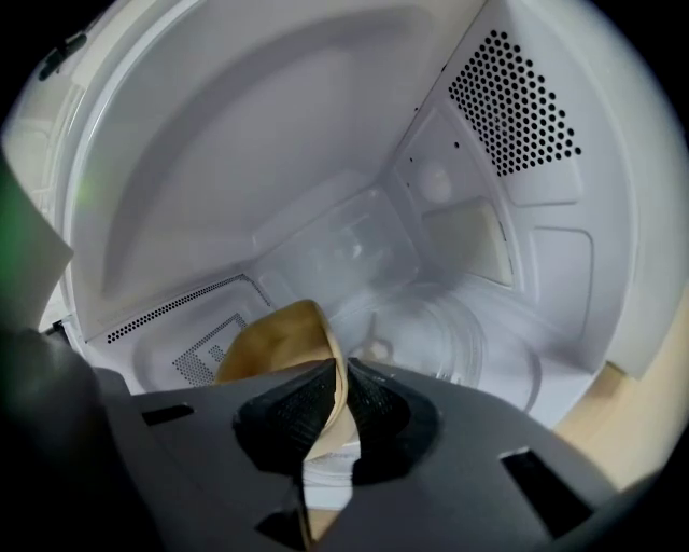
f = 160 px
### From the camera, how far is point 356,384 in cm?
roughly 9.0 centimetres

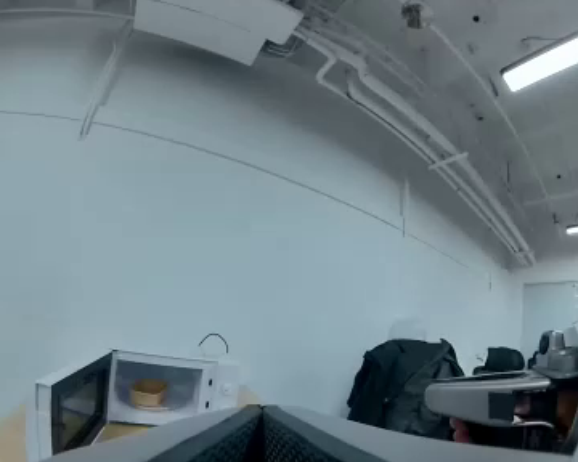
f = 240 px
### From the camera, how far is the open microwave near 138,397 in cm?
roughly 56.7 centimetres

